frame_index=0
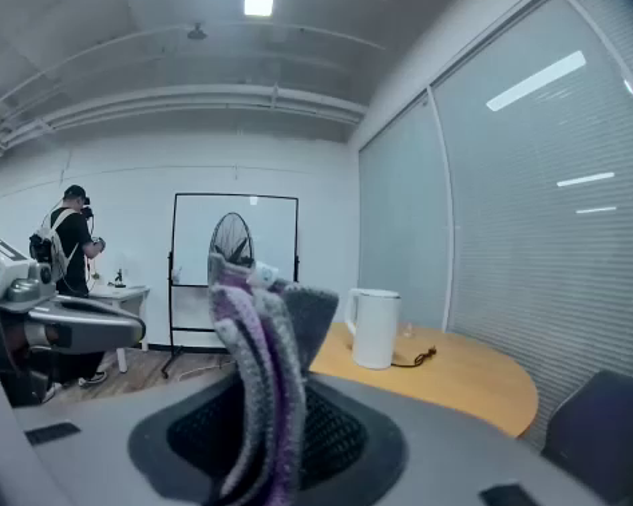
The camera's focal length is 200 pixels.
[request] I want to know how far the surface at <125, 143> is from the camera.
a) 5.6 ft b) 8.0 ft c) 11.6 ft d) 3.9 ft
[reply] a
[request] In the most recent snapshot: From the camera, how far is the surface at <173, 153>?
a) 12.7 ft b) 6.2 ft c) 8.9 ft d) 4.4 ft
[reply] b
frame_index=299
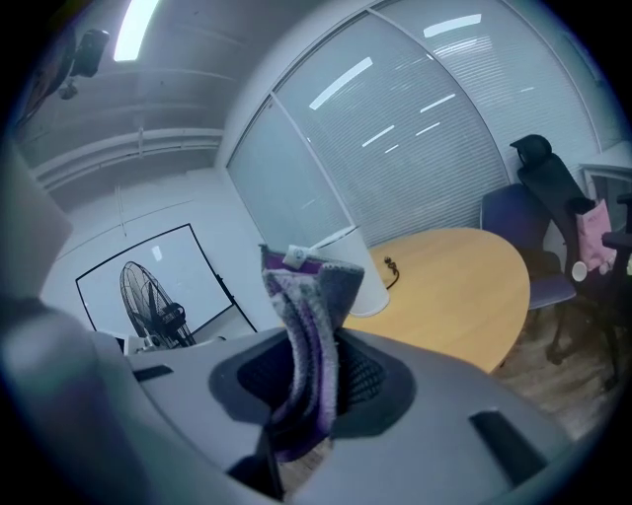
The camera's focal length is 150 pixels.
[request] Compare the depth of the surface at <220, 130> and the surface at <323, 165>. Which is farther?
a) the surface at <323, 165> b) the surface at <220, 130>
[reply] b
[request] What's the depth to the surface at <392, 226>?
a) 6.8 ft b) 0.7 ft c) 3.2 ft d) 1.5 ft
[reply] c
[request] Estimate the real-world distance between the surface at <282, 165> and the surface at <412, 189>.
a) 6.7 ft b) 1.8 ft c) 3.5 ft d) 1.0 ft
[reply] c
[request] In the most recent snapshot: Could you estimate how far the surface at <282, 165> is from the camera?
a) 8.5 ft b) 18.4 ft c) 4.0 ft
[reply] c
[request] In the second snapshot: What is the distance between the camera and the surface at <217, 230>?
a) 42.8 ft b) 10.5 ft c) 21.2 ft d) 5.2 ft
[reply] d
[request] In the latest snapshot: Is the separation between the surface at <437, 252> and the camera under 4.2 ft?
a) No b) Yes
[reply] b
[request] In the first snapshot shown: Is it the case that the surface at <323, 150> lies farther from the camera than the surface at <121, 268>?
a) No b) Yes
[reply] b
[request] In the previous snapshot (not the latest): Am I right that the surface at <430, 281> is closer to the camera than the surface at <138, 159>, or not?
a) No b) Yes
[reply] b
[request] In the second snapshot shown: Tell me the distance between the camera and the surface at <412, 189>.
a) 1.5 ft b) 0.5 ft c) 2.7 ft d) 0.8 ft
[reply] c
